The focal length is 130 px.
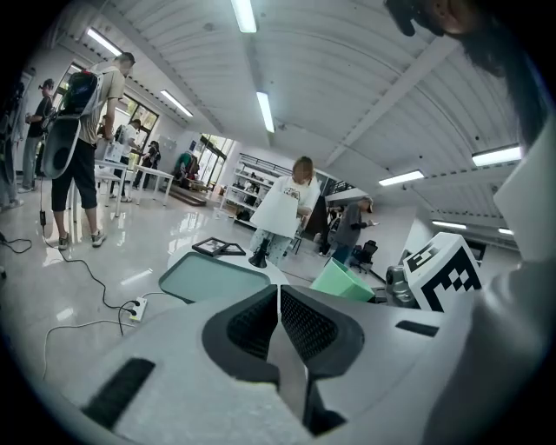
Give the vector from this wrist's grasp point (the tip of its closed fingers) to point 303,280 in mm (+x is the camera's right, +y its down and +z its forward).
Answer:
(399, 907, 1910)

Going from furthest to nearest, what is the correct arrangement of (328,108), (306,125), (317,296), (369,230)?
1. (369,230)
2. (306,125)
3. (328,108)
4. (317,296)

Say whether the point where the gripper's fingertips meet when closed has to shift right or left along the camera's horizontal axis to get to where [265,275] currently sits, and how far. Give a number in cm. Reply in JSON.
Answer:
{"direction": "left", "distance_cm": 6.3}

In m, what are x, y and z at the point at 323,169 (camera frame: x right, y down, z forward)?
(1.438, -1.685, 3.924)

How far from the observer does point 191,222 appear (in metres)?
2.356

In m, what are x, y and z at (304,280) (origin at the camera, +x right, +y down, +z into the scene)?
(0.424, 0.968, 2.034)

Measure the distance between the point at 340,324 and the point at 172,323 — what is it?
0.280 feet

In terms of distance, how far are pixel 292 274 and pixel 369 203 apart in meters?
1.648

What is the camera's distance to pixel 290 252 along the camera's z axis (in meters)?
3.148

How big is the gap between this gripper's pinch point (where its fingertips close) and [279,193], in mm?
457

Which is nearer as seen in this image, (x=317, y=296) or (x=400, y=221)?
(x=317, y=296)

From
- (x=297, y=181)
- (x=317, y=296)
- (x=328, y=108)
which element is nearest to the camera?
(x=317, y=296)

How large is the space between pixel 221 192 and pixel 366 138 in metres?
4.649

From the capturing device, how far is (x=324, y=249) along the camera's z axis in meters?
3.991

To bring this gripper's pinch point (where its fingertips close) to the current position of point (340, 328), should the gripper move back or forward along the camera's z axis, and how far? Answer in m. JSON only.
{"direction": "back", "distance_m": 0.061}

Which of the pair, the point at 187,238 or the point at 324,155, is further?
the point at 324,155

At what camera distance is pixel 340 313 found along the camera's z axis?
0.061 metres

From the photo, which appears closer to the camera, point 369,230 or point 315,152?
point 315,152

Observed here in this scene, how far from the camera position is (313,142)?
294.8 centimetres

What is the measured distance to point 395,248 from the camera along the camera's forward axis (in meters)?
3.454

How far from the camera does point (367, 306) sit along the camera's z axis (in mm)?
64

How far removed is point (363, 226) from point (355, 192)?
356.4 cm

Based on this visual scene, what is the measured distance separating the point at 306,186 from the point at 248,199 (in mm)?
2555

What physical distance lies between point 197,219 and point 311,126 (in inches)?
126.10

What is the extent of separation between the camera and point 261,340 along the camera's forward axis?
7.5 cm

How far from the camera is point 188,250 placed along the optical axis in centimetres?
46.2

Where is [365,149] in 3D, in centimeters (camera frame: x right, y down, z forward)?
(186.3, -156.4, 231.7)
